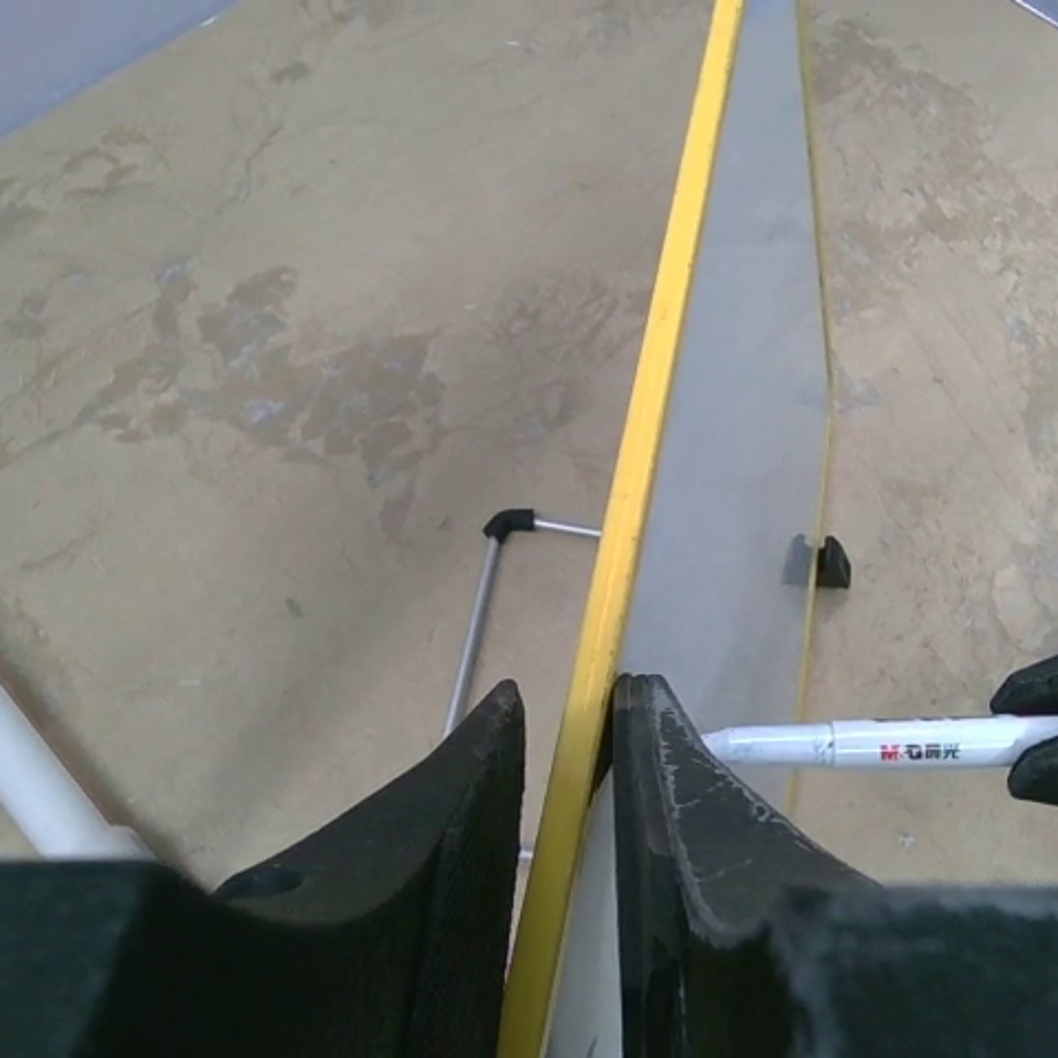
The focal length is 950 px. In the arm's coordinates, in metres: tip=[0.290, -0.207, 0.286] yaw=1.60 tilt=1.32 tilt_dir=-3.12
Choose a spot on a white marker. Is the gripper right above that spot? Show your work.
White marker: pixel (946, 739)
Where the gripper would land: (583, 692)
Gap right in the image ≈ 0.071 m
Gap up in the image ≈ 0.003 m
Image right, in the arm's axes = (cos(yaw), sin(yaw)) = (cos(1.60), sin(1.60)) = (-0.029, 1.000)
Image up, in the arm's axes = (-sin(yaw), cos(yaw)) = (-1.000, -0.029)
Move = gap right × image right + gap up × image up = 0.071 × (-0.029, 1.000) + 0.003 × (-1.000, -0.029) = (-0.005, 0.071) m
Target = tip + move = (0.290, -0.207) + (-0.005, 0.071) = (0.285, -0.136) m
Length of the move = √((-0.005)² + 0.071²) = 0.071 m
Lined up (within 0.02 m)? 0.071 ≥ 0.02, so no
